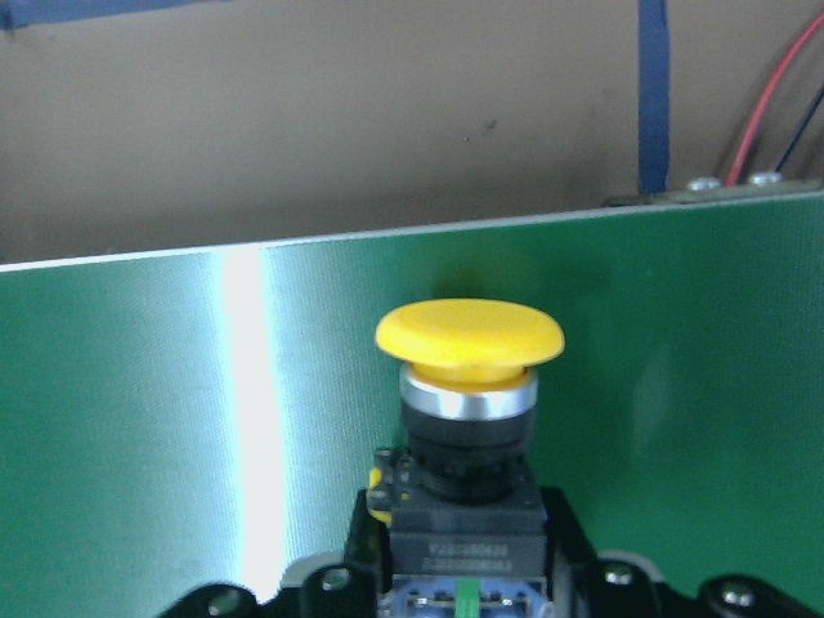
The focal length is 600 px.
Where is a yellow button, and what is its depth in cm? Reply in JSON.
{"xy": [456, 340], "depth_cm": 13.2}
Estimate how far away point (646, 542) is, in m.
0.159
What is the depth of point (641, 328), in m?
0.149
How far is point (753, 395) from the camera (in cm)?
14.9
